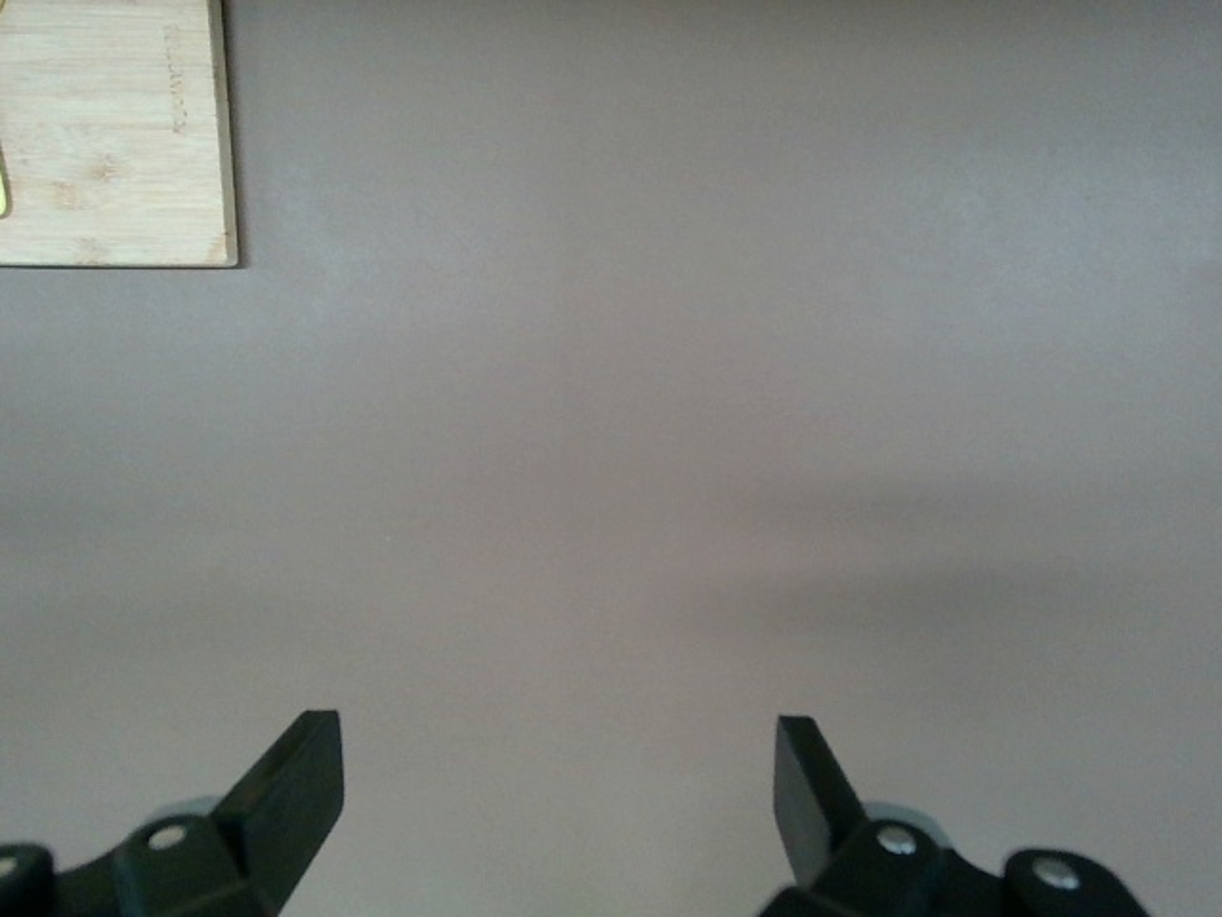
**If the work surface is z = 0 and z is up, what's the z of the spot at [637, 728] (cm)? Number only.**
0.0

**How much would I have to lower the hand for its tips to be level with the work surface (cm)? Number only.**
39.6

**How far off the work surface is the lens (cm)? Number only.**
54.9

